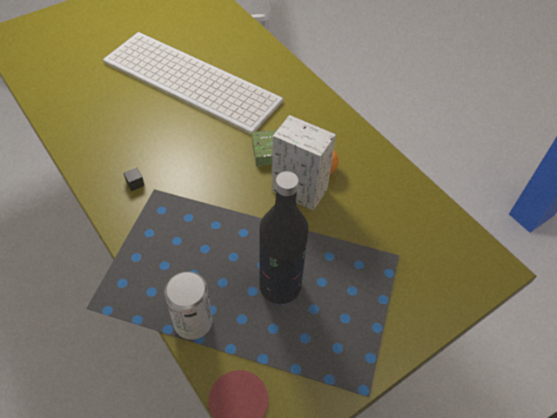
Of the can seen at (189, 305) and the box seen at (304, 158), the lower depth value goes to the can.
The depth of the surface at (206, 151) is 1.2 meters.
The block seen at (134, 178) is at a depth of 1.1 meters.
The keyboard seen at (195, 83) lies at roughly 1.3 meters from the camera.
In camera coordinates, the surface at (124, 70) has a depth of 1.3 meters.
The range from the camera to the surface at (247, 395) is 0.9 meters.
